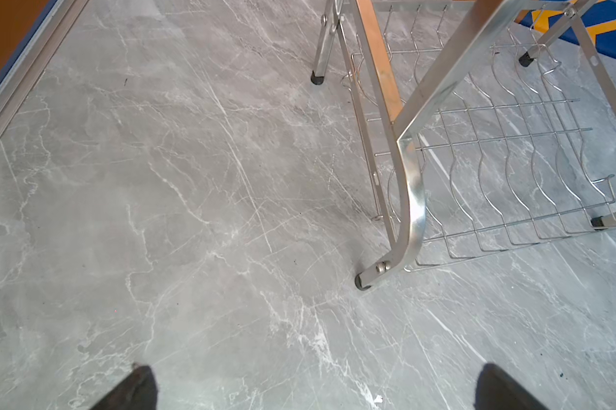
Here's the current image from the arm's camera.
* **the dish rack at (489, 128) separation from fingertips:** 41.6 cm
